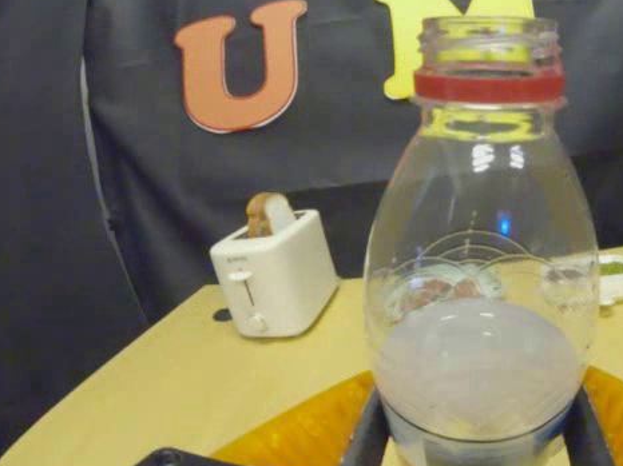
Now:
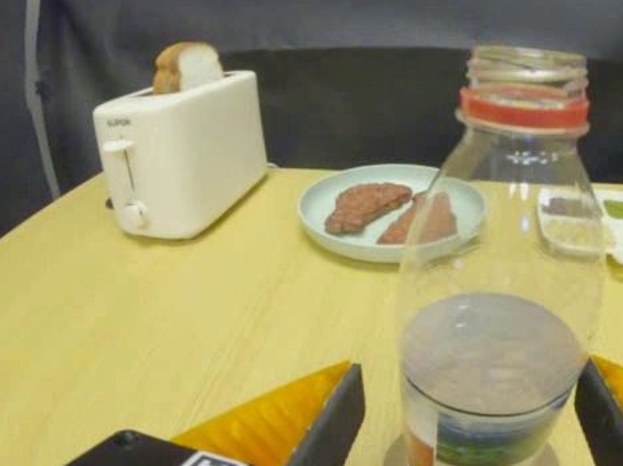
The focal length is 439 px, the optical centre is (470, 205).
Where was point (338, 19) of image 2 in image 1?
[367, 156]
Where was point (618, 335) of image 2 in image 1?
[604, 351]
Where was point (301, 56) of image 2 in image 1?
[345, 191]
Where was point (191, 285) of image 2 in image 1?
[315, 360]
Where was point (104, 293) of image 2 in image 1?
[247, 374]
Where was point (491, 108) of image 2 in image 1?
moved
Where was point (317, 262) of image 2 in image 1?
hidden
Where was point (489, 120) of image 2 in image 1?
moved
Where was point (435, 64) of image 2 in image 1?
hidden
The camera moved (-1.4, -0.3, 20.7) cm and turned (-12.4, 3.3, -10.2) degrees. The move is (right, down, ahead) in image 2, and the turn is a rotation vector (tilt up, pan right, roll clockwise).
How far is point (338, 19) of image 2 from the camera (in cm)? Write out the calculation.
Match in image 1: (367, 156)
Lens distortion: too large to triangulate
Depth by eye ~ 60.1 cm
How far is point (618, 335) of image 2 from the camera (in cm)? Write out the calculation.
Match in image 1: (604, 351)
Lens distortion: too large to triangulate
Depth by eye ~ 32.3 cm
